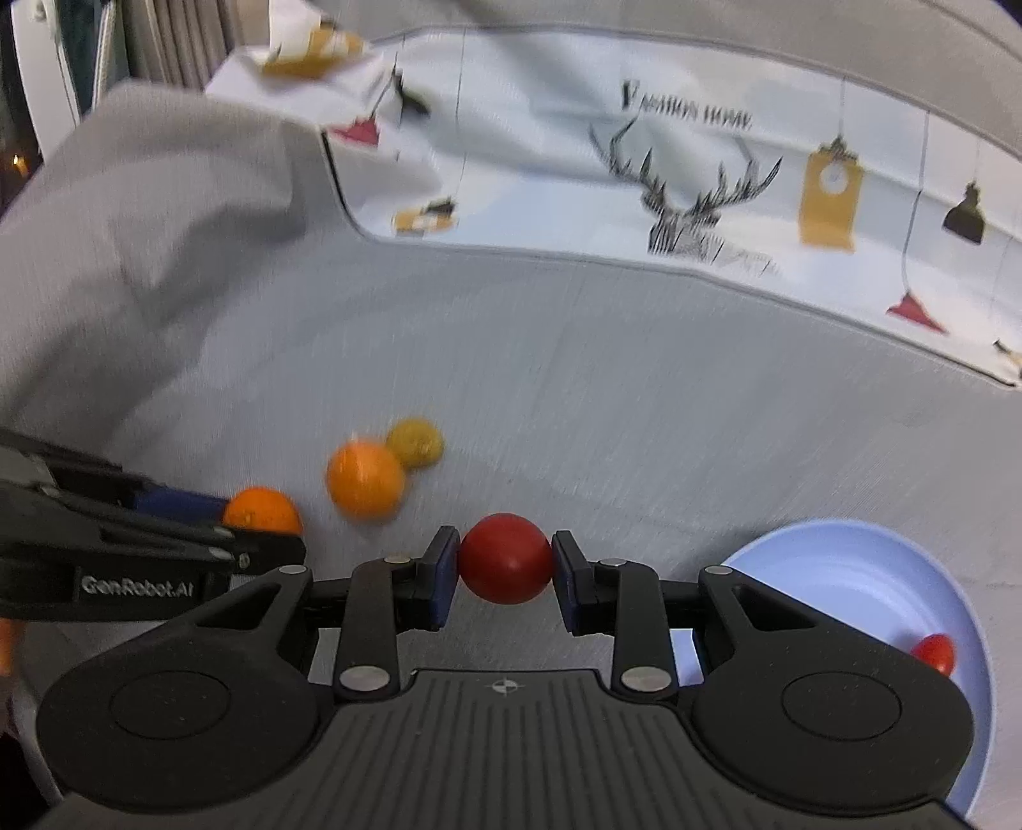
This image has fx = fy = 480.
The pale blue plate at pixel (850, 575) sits 18.5cm from the camera.
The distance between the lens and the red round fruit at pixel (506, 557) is 13.0cm.
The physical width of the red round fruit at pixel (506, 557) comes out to 2.8cm.
